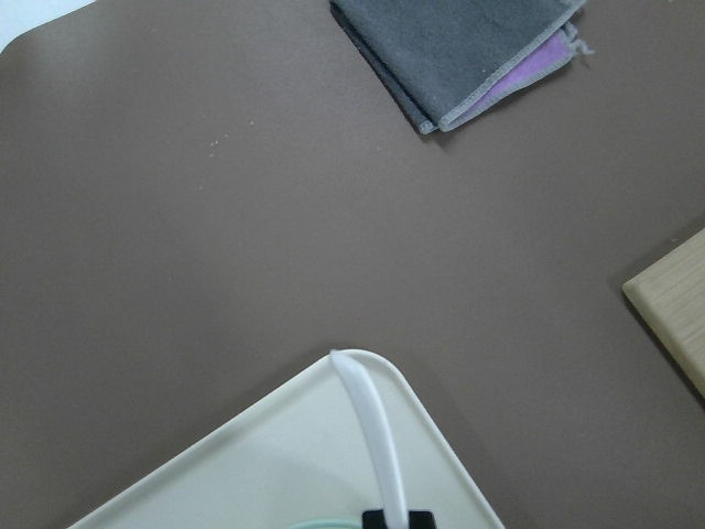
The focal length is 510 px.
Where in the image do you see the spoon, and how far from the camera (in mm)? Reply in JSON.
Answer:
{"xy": [375, 430], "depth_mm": 291}

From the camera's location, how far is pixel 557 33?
328 millimetres

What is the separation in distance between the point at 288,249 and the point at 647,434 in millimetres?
238

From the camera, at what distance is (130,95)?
34.2 centimetres

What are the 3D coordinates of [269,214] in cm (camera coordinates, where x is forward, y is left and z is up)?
(32.5, 5.4, 3.1)

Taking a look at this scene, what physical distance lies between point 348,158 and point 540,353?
0.169 metres

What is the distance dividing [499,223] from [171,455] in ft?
0.799

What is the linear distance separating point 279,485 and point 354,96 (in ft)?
0.807

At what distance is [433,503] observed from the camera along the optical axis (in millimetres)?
289

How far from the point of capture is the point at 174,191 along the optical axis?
1.082 feet

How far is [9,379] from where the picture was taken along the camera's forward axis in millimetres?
314

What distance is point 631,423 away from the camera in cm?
29.4

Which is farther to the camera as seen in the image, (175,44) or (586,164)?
(175,44)

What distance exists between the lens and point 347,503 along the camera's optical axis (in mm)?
292

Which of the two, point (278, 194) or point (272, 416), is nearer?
point (272, 416)

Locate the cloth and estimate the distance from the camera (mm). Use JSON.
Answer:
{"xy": [464, 51], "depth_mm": 328}

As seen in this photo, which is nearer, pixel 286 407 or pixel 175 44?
pixel 286 407

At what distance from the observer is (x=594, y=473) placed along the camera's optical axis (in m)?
0.291

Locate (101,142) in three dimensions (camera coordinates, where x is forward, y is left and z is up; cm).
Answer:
(33.7, 16.7, 8.0)
